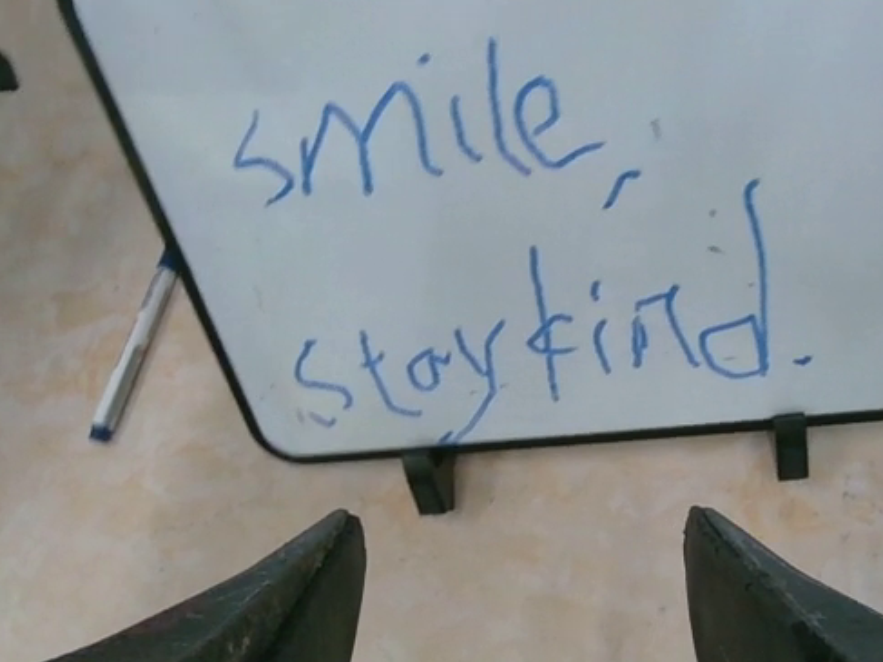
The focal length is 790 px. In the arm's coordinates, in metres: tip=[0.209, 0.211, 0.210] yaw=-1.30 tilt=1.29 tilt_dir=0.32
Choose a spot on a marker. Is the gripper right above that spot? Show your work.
Marker: pixel (120, 383)
Spot straight below the gripper: (615, 658)
Error right in the image ≈ -0.255 m
Error up in the image ≈ 0.143 m
Image right, in the arm's axes = (cos(yaw), sin(yaw)) = (cos(-1.30), sin(-1.30)) = (0.267, -0.964)
Image up, in the arm's axes = (-sin(yaw), cos(yaw)) = (0.964, 0.267)
Move = error right × image right + error up × image up = -0.255 × (0.267, -0.964) + 0.143 × (0.964, 0.267) = (0.070, 0.284) m
Goal = tip + move = (0.209, 0.211) + (0.070, 0.284) = (0.279, 0.495) m
Distance to move = √(0.070² + 0.284²) = 0.292 m
Lined up (within 0.02 m)? 0.292 ≥ 0.02, so no
